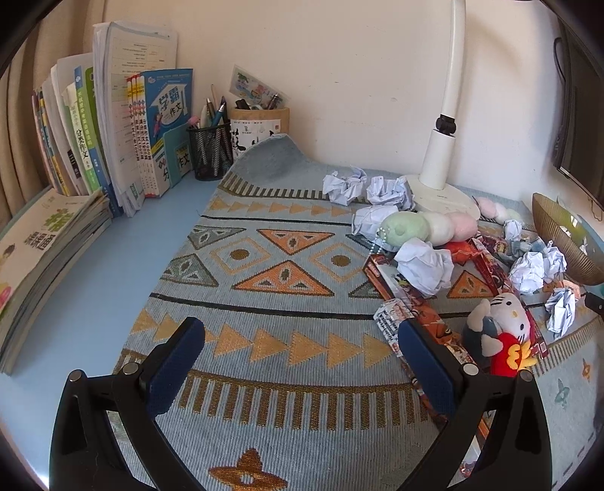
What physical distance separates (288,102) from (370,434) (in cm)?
45.1

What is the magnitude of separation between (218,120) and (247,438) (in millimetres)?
393

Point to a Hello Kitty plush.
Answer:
[501,331]

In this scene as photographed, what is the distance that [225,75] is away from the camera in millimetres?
313

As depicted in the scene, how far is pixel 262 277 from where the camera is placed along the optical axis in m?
0.205

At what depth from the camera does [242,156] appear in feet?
0.999

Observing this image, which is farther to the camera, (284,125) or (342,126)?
(342,126)

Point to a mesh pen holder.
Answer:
(209, 151)

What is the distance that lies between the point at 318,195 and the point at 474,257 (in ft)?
0.754

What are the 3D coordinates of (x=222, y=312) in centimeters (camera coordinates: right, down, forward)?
(-6.1, 4.8, 17.3)

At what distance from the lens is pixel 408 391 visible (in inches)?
4.92

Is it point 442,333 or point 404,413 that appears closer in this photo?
point 404,413

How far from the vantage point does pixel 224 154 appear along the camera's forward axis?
0.361 meters

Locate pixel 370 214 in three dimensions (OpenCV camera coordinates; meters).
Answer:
(0.077, -0.041, 0.240)

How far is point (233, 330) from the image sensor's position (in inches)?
6.37

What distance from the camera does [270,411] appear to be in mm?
118

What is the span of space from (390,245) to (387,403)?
0.129m

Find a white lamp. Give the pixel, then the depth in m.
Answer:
(442, 177), 0.329 m

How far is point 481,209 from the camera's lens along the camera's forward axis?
1.015ft

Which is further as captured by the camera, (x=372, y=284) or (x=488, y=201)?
(x=488, y=201)
